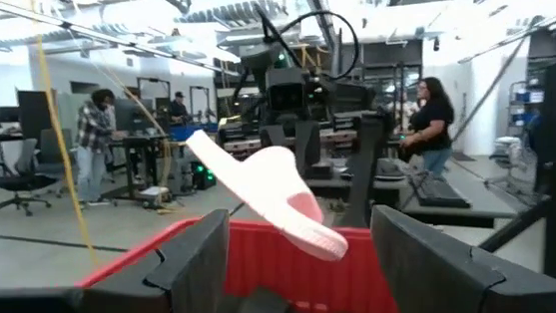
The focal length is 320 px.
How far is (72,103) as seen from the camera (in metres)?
4.398

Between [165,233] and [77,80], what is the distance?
5612mm

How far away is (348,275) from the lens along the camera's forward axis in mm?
539

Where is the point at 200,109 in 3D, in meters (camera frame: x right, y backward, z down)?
(-1.373, -5.652, -0.831)

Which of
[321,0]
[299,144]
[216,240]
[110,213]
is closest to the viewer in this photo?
[216,240]

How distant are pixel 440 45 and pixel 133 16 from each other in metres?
4.637

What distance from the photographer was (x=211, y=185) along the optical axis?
16.687 feet

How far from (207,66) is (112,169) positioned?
7.833 ft

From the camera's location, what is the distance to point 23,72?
15.787ft

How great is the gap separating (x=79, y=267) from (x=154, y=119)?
246.3cm

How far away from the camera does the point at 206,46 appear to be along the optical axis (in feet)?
18.060

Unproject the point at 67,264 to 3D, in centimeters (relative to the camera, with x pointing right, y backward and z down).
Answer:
(-173.7, -257.3, 89.3)

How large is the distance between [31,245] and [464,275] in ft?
12.429

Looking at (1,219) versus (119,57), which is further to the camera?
(119,57)

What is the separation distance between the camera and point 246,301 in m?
0.526

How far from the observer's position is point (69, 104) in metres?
4.374

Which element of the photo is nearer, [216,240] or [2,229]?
[216,240]

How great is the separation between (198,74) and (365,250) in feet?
18.375

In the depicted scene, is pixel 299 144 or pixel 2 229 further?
pixel 2 229

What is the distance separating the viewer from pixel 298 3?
3.927 meters

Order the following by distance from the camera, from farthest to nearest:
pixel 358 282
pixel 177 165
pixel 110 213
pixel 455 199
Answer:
pixel 177 165 > pixel 110 213 > pixel 455 199 > pixel 358 282

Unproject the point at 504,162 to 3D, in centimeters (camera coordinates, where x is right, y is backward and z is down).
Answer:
(314.7, -455.0, 9.2)

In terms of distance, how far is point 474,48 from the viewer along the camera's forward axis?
16.801 feet
